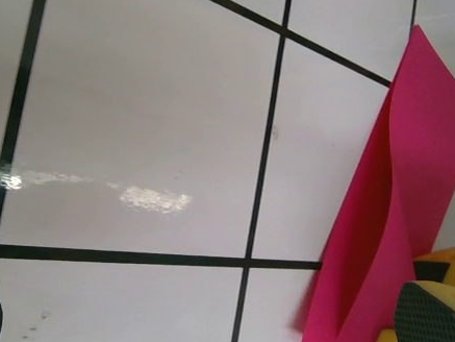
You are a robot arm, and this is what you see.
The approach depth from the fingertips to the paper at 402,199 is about 13.1 cm.
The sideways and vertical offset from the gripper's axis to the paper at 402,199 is 11.9 cm to the right and 5.9 cm down.
